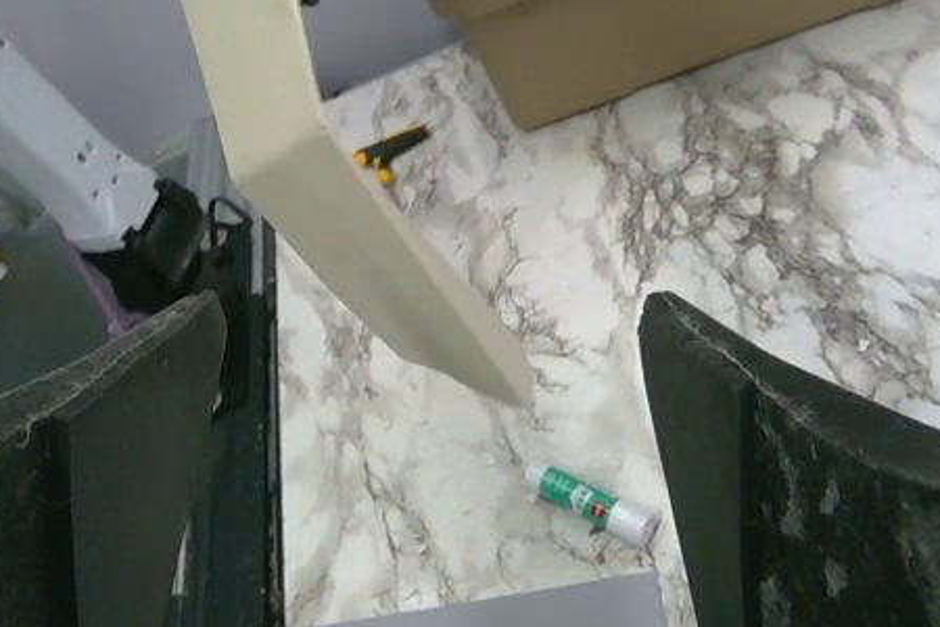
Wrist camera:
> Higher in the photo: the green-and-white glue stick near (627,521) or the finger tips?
the finger tips
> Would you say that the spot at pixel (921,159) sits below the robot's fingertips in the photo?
no
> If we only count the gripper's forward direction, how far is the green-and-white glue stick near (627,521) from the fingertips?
8.1 cm
